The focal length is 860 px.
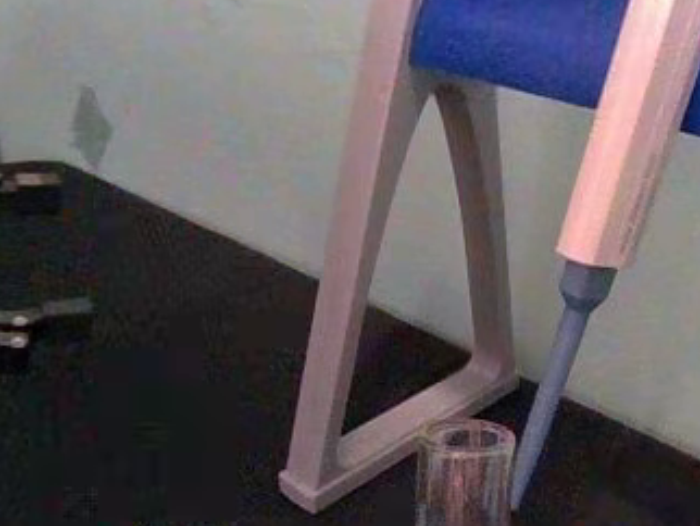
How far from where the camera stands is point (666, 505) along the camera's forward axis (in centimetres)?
40.0

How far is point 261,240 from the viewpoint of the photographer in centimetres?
67.9

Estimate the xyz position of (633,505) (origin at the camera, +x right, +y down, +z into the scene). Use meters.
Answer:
(0.140, 0.119, 0.401)

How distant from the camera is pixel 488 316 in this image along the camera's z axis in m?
0.474

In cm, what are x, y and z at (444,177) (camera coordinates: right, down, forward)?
(5.8, -5.1, 52.3)

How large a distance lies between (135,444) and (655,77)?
0.327 metres

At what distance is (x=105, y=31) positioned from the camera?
75.0cm

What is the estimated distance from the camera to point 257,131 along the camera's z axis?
25.35 inches

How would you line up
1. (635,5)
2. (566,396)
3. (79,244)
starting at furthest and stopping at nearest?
(79,244)
(566,396)
(635,5)

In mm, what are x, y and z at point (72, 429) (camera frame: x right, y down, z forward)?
(-148, 90, 471)

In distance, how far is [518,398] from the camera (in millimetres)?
490

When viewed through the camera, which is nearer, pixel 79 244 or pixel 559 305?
pixel 559 305

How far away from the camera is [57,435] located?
1.533 ft

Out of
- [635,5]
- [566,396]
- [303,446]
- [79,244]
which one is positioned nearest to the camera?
[635,5]

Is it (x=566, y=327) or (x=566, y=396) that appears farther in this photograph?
(x=566, y=396)

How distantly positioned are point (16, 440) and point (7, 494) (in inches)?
1.80

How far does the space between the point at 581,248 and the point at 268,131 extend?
15.86 inches

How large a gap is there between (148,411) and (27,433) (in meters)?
0.063

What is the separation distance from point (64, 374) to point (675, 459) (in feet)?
1.161

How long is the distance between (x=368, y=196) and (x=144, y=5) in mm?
414

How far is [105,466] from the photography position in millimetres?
443

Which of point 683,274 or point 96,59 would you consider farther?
point 96,59

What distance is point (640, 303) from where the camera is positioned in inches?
17.39
